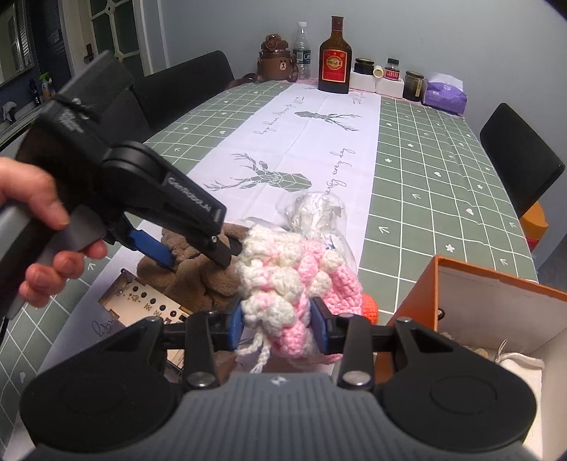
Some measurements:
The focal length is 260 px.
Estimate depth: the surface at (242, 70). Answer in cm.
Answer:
Approximately 90 centimeters.
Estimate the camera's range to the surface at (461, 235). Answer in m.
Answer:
About 0.31 meters from the camera.
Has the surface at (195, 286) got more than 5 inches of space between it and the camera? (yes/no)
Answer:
yes
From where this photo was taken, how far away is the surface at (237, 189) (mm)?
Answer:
Its depth is about 387 millimeters.
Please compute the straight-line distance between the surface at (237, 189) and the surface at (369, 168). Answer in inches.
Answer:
About 9 inches.
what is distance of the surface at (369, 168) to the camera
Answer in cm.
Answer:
42 centimeters.
